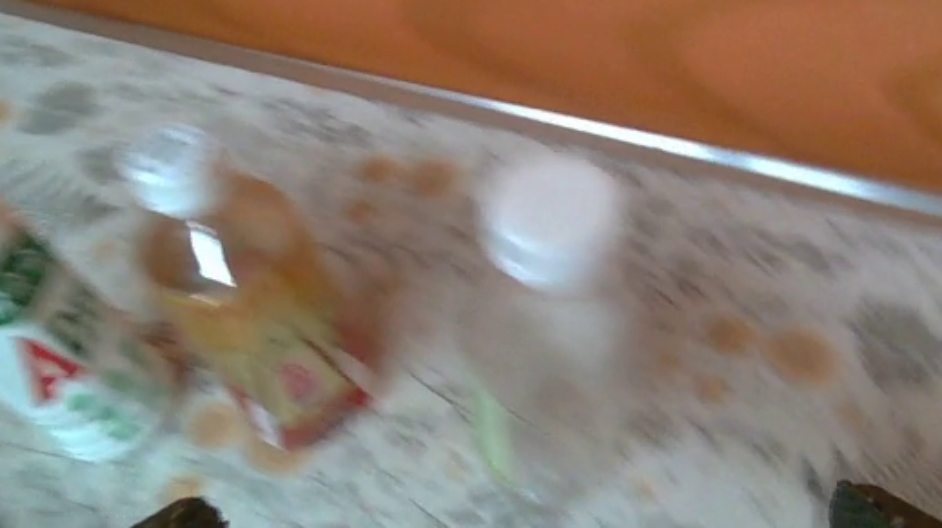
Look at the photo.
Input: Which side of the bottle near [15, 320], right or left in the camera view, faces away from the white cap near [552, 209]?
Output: left
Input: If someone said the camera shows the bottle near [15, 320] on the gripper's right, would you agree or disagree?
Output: disagree
